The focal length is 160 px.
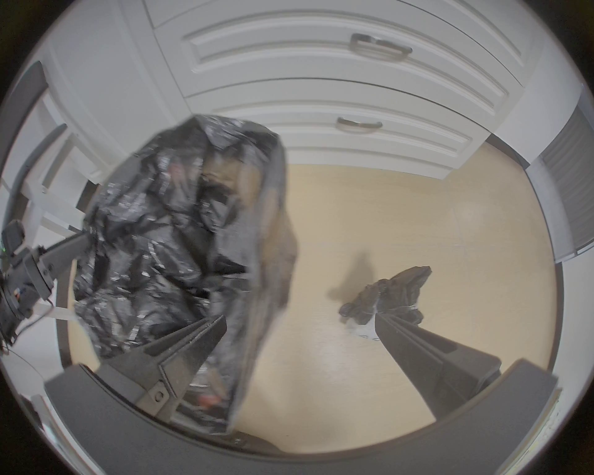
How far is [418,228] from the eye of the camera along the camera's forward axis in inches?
15.79

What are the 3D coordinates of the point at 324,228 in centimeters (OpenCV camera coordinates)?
(7.2, -2.4, 41.0)

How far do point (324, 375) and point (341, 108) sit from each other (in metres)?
0.595

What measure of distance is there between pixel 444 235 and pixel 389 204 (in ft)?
0.685

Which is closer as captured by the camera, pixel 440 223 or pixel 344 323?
pixel 344 323

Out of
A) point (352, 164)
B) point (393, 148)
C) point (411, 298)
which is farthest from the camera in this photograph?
point (352, 164)

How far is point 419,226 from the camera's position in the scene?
40.3 cm

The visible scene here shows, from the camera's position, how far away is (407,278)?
20.5 cm

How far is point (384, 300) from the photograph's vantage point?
235 millimetres

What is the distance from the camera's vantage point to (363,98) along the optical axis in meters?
0.255

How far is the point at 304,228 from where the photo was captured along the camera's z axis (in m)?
0.412

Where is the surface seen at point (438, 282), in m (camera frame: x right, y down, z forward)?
(0.392, 0.124, 0.347)

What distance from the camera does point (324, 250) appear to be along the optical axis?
15.42 inches

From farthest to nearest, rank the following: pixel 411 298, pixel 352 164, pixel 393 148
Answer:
pixel 352 164 → pixel 393 148 → pixel 411 298

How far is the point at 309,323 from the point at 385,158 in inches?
19.56

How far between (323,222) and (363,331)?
0.273 meters

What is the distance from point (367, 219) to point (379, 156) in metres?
0.196

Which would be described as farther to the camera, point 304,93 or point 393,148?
point 393,148

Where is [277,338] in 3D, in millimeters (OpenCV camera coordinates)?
(-44, 226, 324)

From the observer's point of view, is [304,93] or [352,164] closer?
[304,93]

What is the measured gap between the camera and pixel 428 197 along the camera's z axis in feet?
1.430

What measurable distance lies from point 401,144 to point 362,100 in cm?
17.6

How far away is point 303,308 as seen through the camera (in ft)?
1.136
